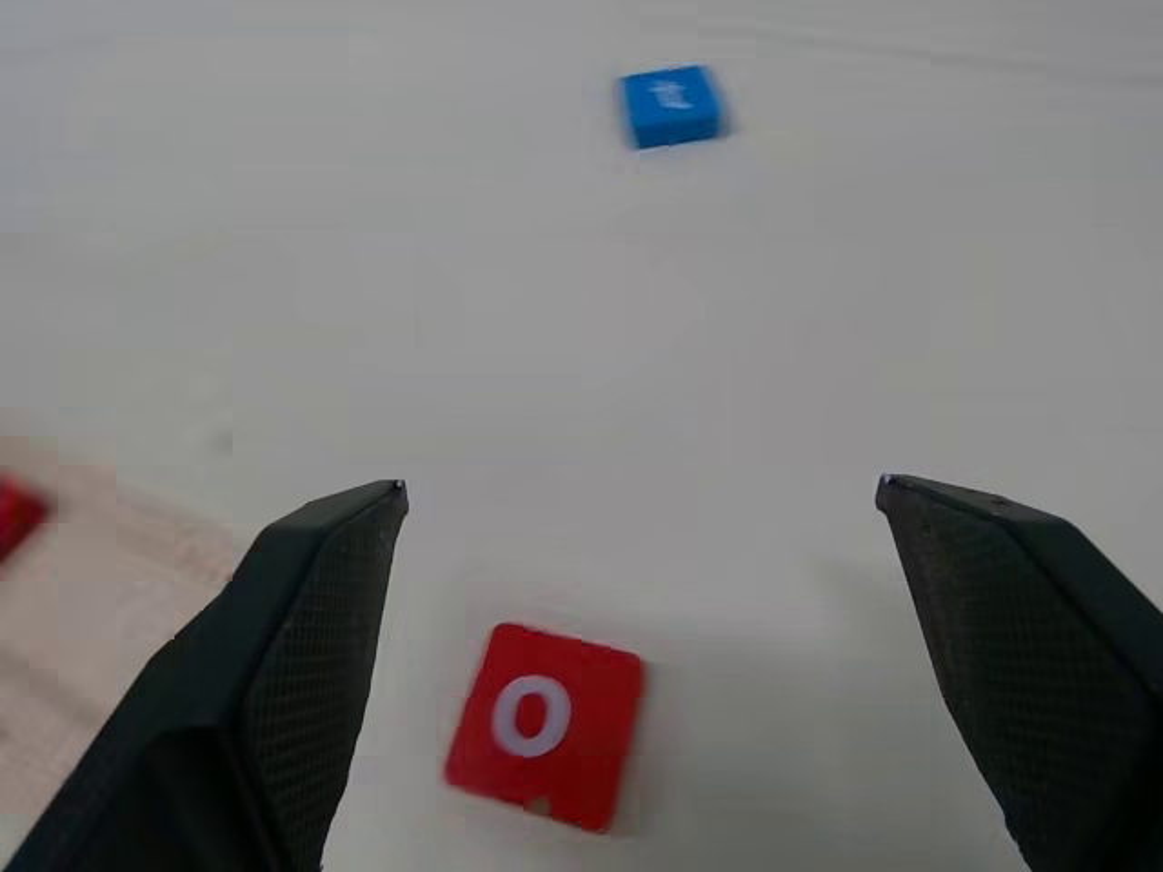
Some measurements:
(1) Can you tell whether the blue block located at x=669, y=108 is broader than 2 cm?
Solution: Yes
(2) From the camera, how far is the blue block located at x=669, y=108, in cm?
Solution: 23.0
